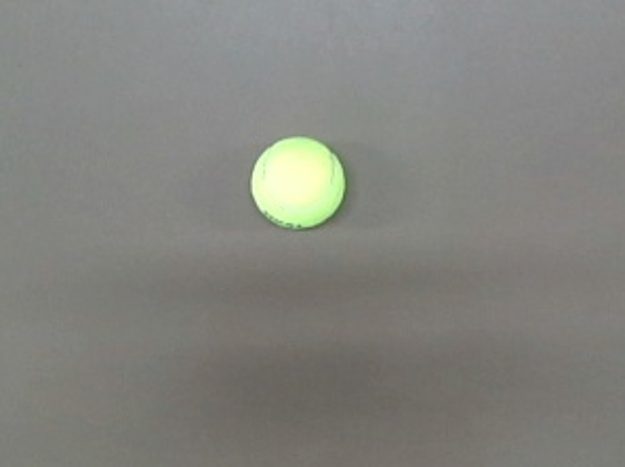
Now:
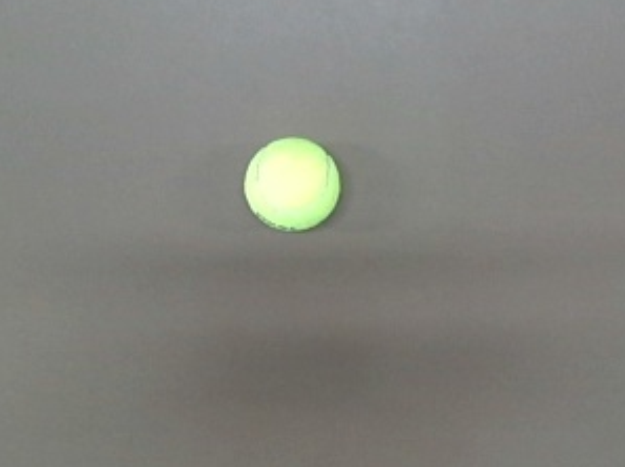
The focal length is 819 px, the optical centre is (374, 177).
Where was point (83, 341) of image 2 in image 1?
[96, 342]
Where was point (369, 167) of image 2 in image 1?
[372, 164]
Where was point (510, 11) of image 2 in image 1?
[506, 8]
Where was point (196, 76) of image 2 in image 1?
[202, 79]
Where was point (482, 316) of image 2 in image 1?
[487, 308]
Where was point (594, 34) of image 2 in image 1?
[589, 29]
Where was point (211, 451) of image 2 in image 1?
[224, 447]
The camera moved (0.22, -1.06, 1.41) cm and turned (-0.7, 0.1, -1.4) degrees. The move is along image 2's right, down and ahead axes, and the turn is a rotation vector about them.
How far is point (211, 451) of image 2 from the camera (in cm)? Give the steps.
Same point in image 1: (224, 447)
Lens distortion: small
Corrected for the turn = (224, 447) rotated by (0.7, -0.1, 1.4) degrees = (217, 432)
Parallax in y = 432 - 451 = -19 px
Pixels from centre = 432 - 177 = 255 px
Depth = (focal length * move down - pixels from centre * move ahead) / parallax = (819 * (-1.06) - 255 * 1.41) / (-19) = (-868.14 - 359.55) / (-19) = -1227.69 / (-19) = 64.6 cm
